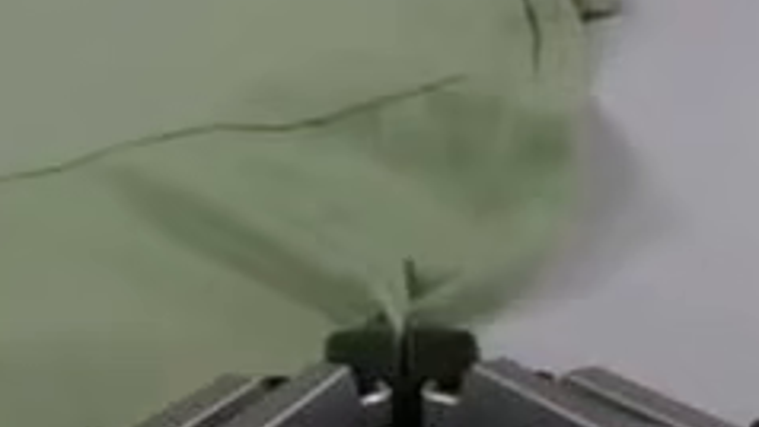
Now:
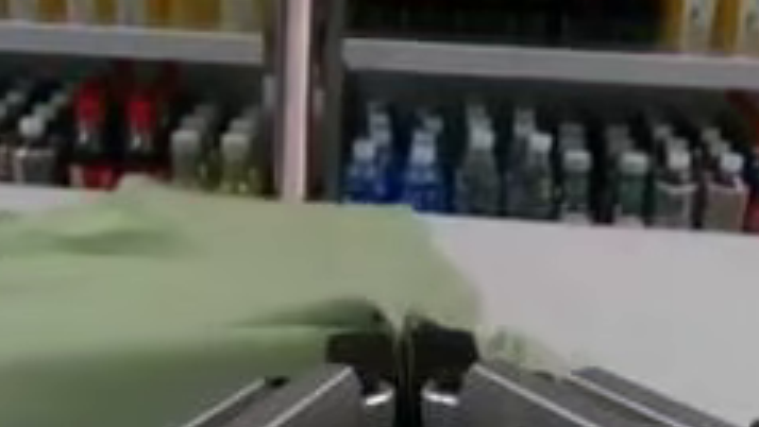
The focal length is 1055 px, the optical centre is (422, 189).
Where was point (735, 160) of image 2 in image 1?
out of view
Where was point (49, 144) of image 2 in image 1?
out of view
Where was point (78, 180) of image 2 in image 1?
out of view
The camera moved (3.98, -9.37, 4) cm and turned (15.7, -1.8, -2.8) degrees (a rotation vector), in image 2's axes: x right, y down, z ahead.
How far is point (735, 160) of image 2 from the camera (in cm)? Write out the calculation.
Same point in image 1: out of view, so can't triangulate
Depth by eye ≈ 149.6 cm
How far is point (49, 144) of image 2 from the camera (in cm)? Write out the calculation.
Same point in image 1: out of view, so can't triangulate
Depth by eye ≈ 148.8 cm
